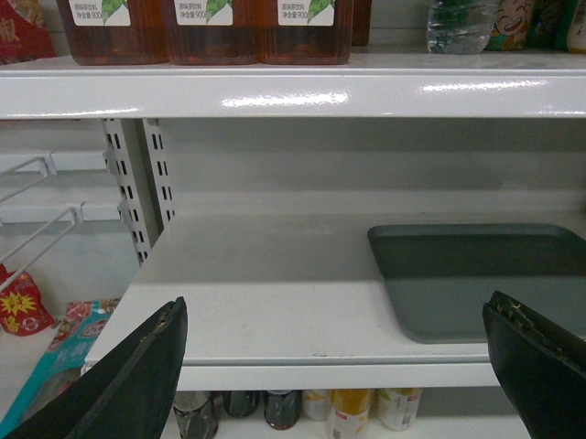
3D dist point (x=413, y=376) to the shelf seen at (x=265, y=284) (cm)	22.5
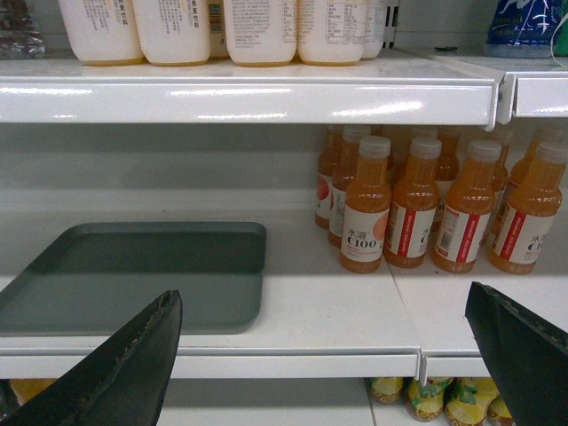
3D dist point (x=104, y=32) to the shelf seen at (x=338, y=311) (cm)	40.1
